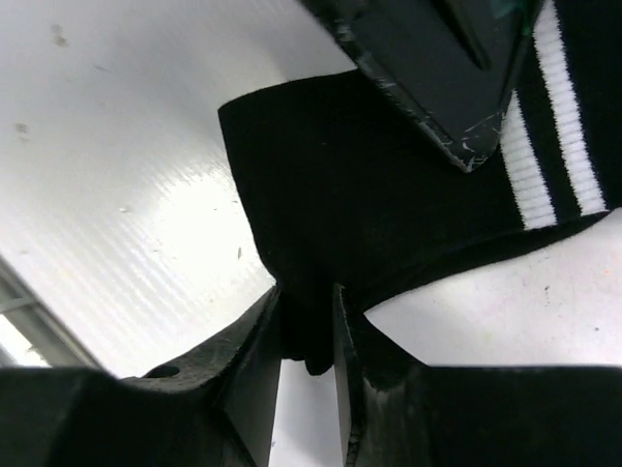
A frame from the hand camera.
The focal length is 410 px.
<question>Say how far the tool tip is from the sock.</question>
<answer>39 millimeters</answer>
